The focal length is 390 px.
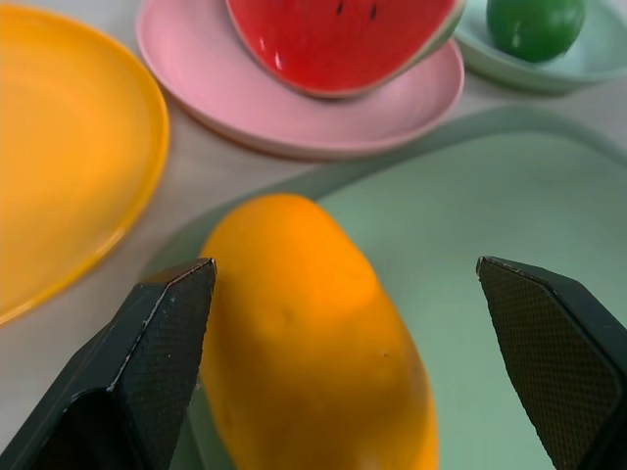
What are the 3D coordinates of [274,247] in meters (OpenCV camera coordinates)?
(-0.011, 0.003, 0.109)

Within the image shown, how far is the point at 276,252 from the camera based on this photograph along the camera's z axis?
0.354 ft

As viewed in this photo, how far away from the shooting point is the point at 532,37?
269 millimetres

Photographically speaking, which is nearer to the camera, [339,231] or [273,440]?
[273,440]

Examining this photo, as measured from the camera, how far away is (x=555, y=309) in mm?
70

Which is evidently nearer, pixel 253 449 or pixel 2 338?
pixel 253 449

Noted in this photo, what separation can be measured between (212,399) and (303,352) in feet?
0.101

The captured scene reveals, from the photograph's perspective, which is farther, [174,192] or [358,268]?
[174,192]

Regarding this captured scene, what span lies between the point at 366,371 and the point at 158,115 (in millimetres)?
153

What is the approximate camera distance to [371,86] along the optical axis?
8.12 inches

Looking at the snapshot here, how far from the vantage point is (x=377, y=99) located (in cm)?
23.0

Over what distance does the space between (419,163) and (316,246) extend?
12.4cm

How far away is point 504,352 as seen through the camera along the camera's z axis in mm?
90

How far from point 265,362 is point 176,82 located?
6.52 inches

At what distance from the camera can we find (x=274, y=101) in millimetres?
215

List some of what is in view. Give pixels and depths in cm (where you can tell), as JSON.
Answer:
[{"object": "yellow plate", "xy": [60, 147]}, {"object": "mango", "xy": [313, 333], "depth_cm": 9.5}]

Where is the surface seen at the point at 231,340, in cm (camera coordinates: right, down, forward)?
(-2.1, 2.7, 9.9)

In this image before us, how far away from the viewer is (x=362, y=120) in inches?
8.46
